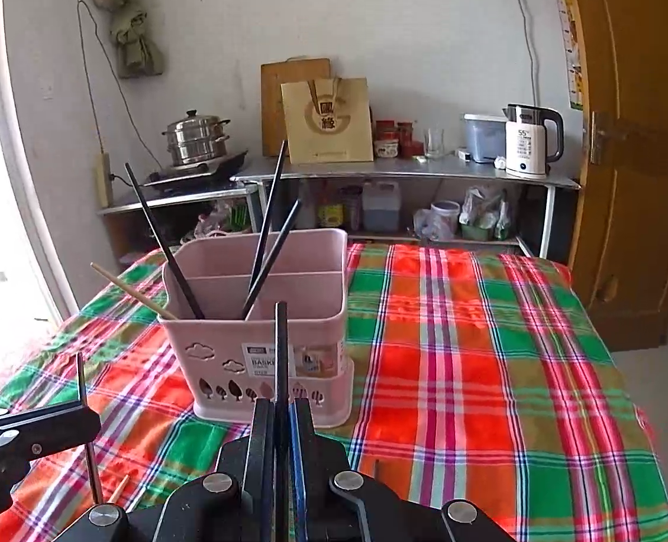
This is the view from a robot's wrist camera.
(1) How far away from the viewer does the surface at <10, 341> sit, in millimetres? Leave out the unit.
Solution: 1579
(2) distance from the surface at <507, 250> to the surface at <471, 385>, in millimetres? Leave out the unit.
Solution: 1304
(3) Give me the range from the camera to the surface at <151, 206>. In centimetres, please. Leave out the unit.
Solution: 126.9
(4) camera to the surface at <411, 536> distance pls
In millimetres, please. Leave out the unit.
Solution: 59
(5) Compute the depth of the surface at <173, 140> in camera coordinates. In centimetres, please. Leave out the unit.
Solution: 131.1
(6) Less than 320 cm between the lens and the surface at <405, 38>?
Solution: Yes
